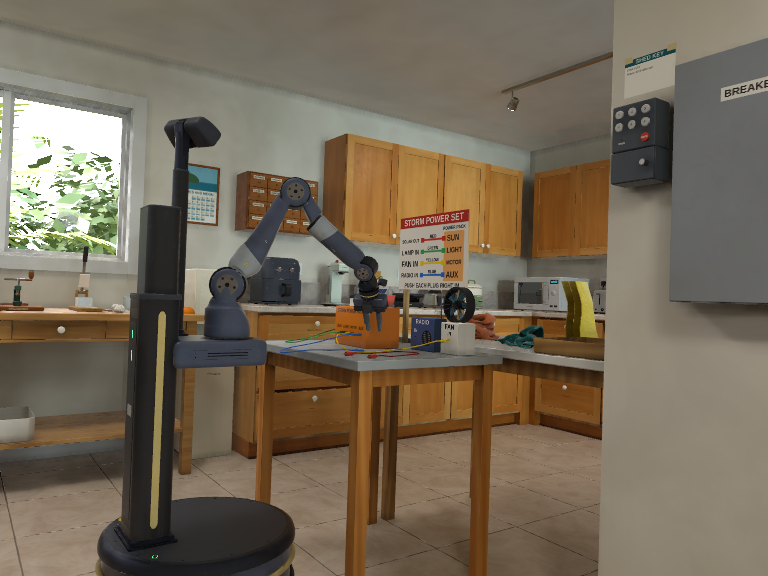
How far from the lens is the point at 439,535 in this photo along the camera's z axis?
2.531 meters

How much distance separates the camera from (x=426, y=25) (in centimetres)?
321.2

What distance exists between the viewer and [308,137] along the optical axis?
4429mm

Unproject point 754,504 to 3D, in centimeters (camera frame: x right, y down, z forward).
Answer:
(80.9, 47.3, 132.1)

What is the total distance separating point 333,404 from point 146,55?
8.114 feet

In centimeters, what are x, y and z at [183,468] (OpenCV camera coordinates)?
(-107.3, 96.6, 323.5)

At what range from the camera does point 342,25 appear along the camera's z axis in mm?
3247

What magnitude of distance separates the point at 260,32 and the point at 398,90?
1.171 m

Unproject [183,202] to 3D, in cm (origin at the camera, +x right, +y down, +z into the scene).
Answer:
(-65.6, -28.0, 197.9)

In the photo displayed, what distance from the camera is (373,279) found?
2.027 metres

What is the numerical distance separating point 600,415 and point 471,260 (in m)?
1.733

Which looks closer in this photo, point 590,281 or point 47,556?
point 47,556

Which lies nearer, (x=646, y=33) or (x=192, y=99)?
(x=646, y=33)

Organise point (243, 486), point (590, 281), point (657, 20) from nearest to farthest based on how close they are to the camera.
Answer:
point (657, 20) → point (243, 486) → point (590, 281)

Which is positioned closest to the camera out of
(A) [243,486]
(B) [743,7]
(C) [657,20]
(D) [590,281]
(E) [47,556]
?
(B) [743,7]

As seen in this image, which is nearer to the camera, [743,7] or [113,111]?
[743,7]

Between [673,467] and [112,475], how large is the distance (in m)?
2.797

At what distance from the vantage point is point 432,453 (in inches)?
152.50

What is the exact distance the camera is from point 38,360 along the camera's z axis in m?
3.444

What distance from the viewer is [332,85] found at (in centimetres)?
417.8

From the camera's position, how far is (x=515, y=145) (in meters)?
5.608

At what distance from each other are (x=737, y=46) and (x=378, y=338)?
136.8 centimetres

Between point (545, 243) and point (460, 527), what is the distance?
3.143m
